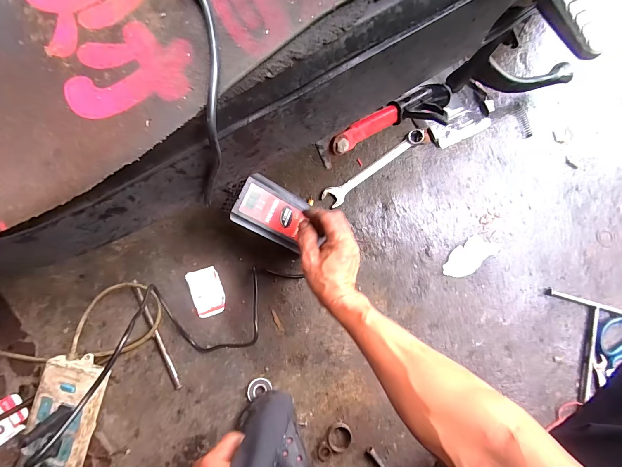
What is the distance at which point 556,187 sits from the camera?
2.023ft

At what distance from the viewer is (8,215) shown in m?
0.197

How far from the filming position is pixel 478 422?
25.4 centimetres

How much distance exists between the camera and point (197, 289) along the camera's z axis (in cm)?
53.5

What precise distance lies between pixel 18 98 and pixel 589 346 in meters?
0.851

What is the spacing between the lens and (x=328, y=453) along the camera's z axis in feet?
1.717

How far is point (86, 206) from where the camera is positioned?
0.749ft

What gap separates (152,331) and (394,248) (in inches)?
17.53

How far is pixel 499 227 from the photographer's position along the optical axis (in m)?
0.599

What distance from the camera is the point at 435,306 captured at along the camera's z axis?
0.571 metres

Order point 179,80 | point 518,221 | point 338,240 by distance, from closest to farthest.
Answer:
1. point 179,80
2. point 338,240
3. point 518,221

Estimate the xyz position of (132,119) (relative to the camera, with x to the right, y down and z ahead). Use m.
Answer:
(-0.122, -0.078, 0.211)

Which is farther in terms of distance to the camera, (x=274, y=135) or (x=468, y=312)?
(x=468, y=312)

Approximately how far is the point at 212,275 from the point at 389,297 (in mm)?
326

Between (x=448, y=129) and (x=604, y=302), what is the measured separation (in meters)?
0.436

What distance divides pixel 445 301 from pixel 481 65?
43.7 cm

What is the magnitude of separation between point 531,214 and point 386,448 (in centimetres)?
51.1

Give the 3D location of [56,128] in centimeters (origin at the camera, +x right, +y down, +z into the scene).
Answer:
(-17.4, -7.1, 21.1)

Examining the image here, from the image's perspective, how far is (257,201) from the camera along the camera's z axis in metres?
0.458

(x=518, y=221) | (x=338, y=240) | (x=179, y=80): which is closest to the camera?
(x=179, y=80)

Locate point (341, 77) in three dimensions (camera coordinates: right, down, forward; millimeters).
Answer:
(24, -121, 241)

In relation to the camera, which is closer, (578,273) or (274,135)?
(274,135)

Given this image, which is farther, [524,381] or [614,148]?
[614,148]
